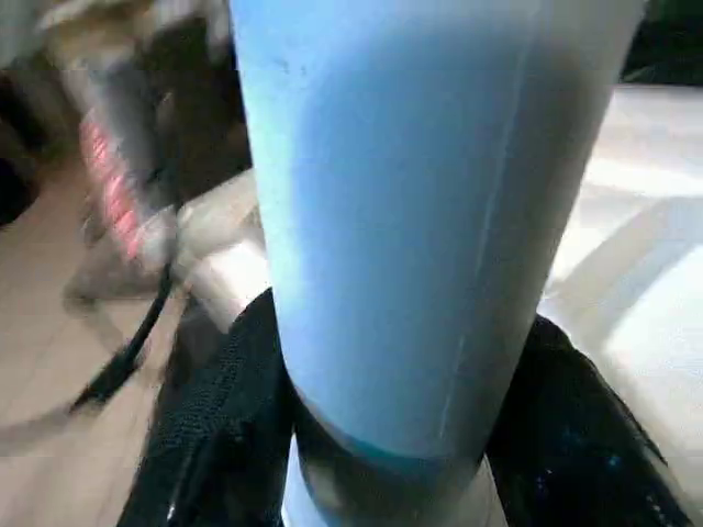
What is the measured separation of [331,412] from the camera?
0.072m

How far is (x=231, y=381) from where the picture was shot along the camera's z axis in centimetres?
7.1

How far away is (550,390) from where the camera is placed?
71 mm

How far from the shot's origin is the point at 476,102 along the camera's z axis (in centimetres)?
4.4

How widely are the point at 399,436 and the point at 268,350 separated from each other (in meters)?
0.027

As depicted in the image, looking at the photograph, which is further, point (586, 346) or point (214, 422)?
point (586, 346)

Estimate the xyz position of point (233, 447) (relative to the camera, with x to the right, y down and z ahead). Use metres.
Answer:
(-0.017, 0.026, 0.062)

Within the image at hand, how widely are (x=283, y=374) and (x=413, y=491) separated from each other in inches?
1.28

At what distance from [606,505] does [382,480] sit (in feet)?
0.116

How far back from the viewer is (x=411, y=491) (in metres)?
0.079

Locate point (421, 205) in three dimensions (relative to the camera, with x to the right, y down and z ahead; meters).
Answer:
(0.008, -0.007, 0.050)

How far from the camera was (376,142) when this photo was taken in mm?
48

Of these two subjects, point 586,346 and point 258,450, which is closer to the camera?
point 258,450

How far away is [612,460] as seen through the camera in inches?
2.32

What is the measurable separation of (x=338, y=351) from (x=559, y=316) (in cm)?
19.7

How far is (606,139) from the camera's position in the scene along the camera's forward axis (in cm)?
33.1

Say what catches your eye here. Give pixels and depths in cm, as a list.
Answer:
- leg [416,220]: 5.1 cm
